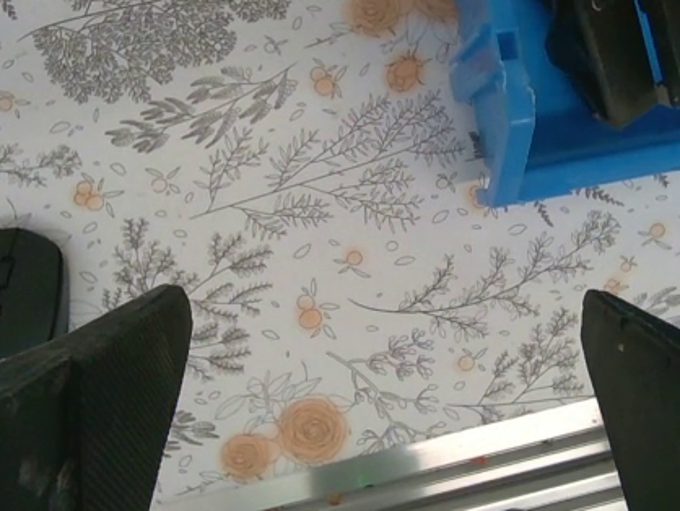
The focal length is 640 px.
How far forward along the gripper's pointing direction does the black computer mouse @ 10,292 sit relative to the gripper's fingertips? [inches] Roughly 4.0 inches.
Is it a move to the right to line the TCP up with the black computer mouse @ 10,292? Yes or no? No.
